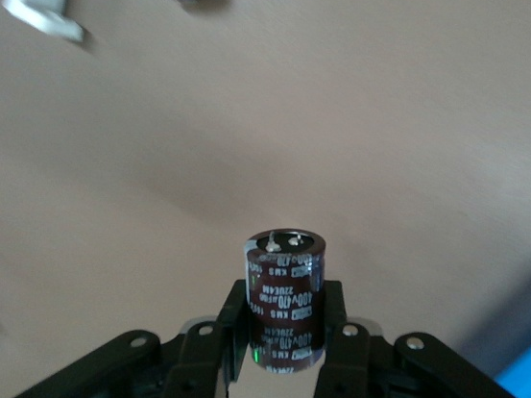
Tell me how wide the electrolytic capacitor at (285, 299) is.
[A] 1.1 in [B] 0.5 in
A
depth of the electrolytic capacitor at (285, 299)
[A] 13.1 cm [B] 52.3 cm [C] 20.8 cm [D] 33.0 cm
A
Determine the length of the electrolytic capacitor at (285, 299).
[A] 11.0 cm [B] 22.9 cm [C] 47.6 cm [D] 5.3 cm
D
